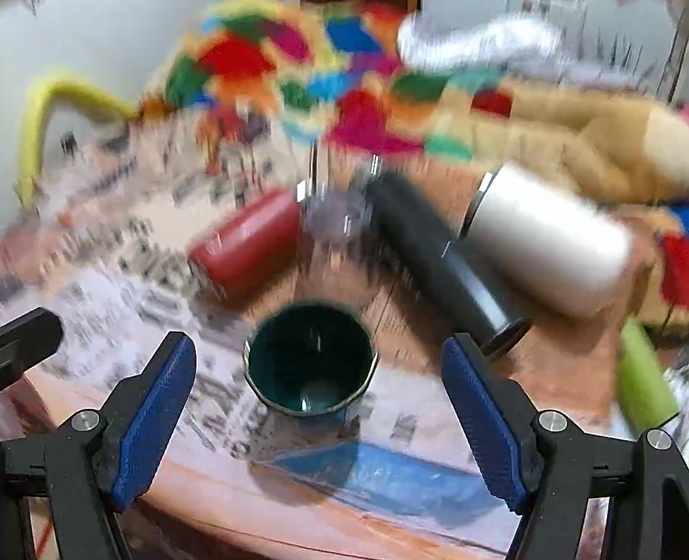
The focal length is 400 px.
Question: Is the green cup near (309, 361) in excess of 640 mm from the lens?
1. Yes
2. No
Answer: 2. No

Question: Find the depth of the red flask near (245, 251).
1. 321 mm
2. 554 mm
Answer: 1. 321 mm

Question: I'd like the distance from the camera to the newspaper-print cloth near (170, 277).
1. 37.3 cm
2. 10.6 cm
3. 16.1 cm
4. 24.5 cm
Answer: 1. 37.3 cm

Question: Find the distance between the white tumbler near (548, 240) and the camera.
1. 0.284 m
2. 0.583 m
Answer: 1. 0.284 m

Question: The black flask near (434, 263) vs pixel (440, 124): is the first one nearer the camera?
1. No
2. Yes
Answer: 2. Yes

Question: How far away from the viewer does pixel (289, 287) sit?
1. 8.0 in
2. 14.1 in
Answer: 2. 14.1 in

